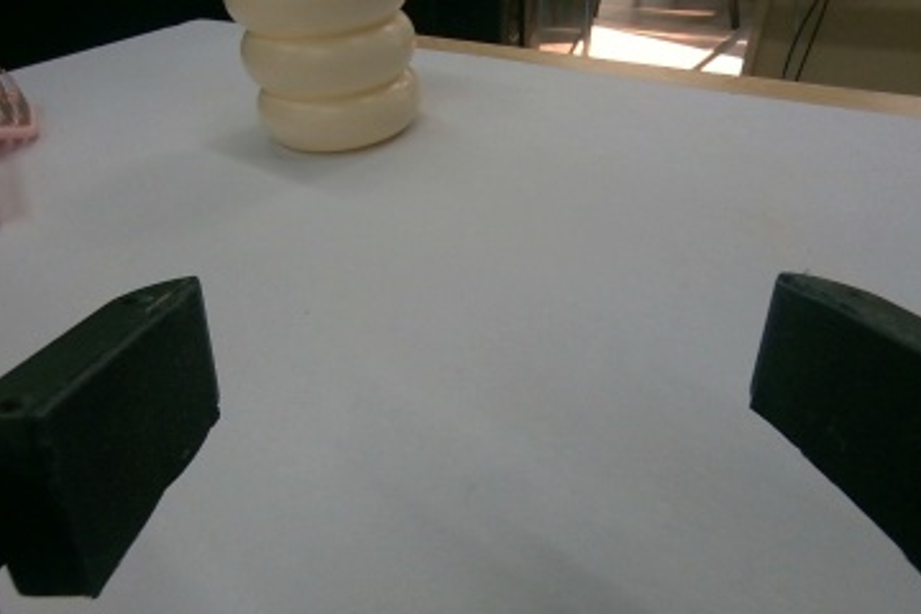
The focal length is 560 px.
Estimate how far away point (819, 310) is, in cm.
7.7
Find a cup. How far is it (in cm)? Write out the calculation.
Position in the image: (328, 67)
Edge pixels: (251, 76), (415, 76)
Size in the image = 415 − 251 = 164 px
Physical size ≈ 9.5 cm
Depth = focal length × physical size ÷ size in the image = 560 × 9.5 ÷ 164 = 32.4 cm
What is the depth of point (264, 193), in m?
0.303
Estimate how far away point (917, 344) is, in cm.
6.6
